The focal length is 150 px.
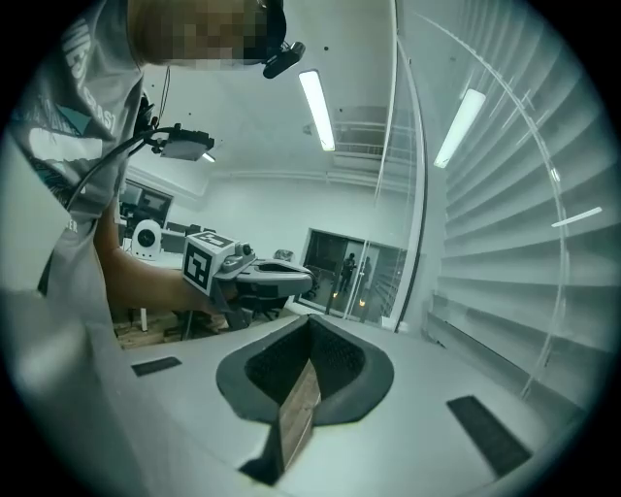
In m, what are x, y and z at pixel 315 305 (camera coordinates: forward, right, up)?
(3.125, 0.113, -1.314)

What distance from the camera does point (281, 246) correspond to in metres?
3.24

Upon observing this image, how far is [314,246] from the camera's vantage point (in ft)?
10.45

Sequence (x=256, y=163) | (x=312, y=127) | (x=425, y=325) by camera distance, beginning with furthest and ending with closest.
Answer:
(x=256, y=163) > (x=312, y=127) > (x=425, y=325)

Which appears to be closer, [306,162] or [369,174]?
[369,174]

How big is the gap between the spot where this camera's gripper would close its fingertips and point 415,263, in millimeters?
157

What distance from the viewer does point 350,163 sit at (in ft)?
8.28

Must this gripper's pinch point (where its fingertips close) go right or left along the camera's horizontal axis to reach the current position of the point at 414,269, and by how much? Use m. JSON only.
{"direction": "right", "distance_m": 0.141}

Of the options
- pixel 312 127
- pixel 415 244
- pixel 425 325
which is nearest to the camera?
pixel 425 325

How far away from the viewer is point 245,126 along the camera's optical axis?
2501 millimetres

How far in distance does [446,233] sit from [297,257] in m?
3.02

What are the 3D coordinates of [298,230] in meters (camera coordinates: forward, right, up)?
(3.154, -0.269, 0.342)

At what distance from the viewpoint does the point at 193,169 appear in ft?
11.67

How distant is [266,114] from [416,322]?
345.1 cm

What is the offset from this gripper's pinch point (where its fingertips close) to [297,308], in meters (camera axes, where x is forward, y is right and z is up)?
(3.148, -0.304, -1.391)

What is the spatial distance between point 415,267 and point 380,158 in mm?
2731

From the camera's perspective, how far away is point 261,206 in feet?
11.45

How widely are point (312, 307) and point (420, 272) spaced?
328.1 centimetres

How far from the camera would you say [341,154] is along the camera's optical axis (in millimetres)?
2399

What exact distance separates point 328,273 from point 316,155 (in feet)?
8.68

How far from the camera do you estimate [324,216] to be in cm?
299.9

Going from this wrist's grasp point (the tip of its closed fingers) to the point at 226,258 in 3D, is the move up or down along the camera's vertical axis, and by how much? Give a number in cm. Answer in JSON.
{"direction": "up", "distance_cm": 3.5}

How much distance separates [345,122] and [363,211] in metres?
1.60

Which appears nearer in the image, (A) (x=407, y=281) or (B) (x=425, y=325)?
(B) (x=425, y=325)

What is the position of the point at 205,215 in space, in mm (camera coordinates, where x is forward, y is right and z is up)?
(4154, -3461, 995)

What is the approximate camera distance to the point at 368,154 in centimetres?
217.5

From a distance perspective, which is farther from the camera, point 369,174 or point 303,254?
point 303,254
